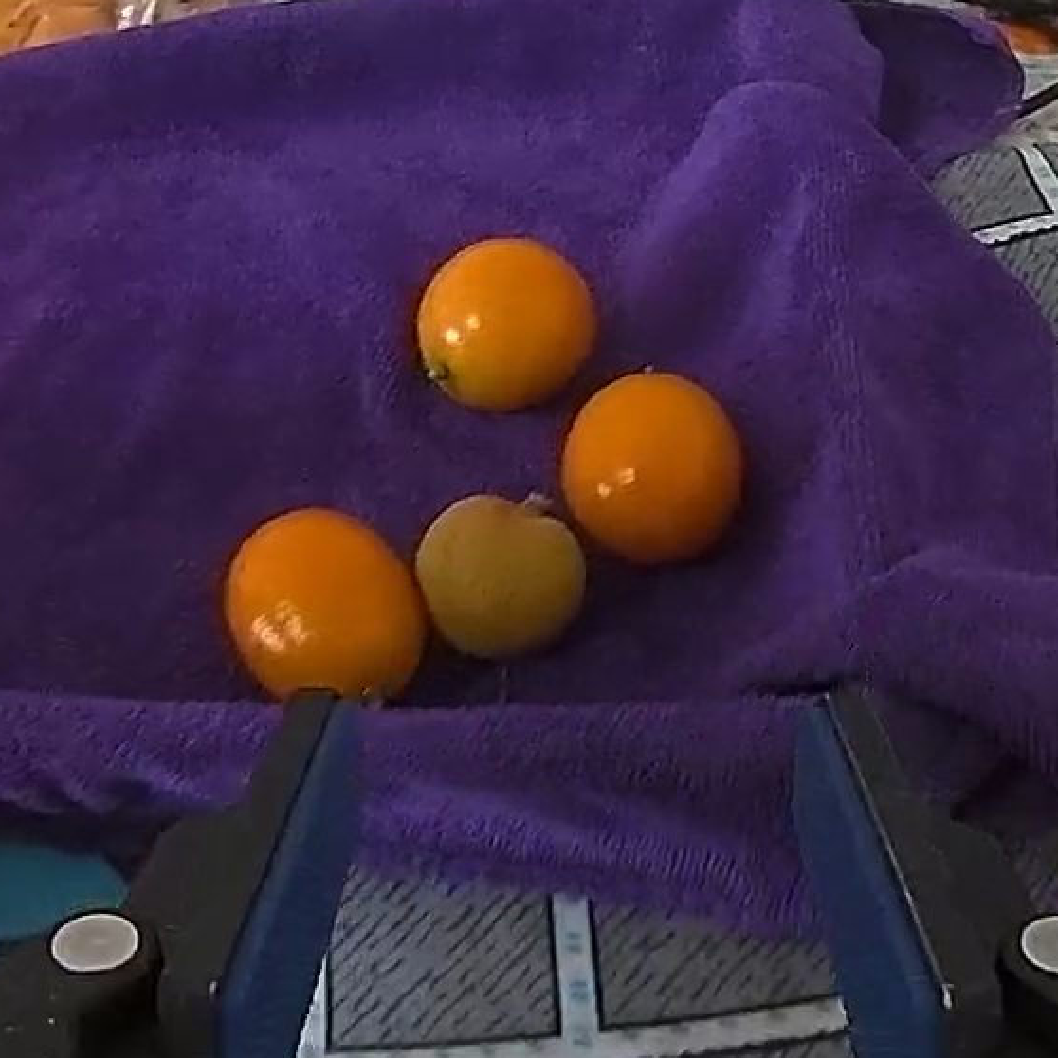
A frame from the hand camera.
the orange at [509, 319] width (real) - 34 mm
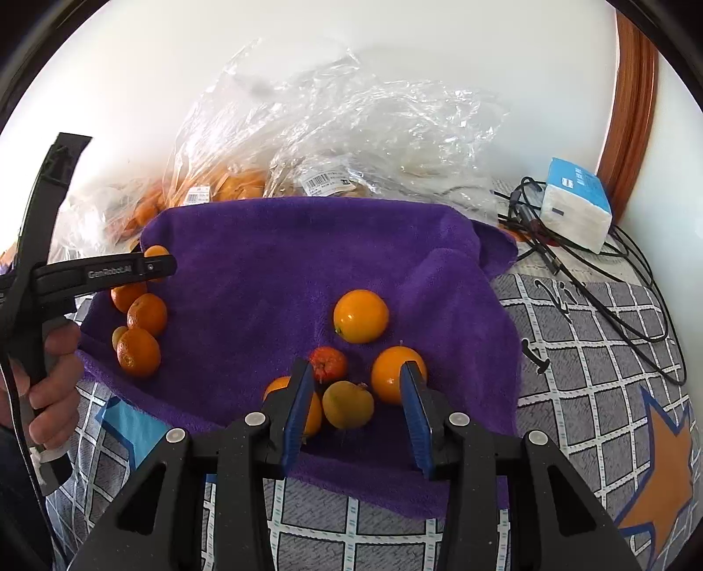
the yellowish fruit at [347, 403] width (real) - 27 mm
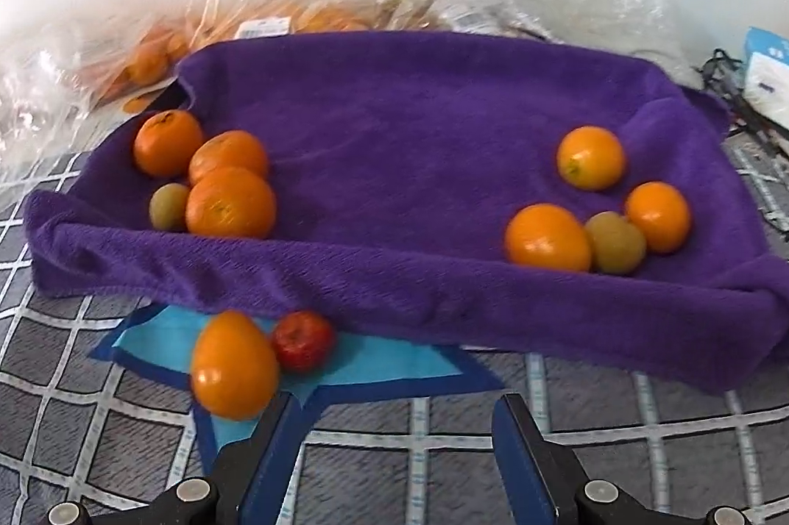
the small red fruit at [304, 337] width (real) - 23 mm
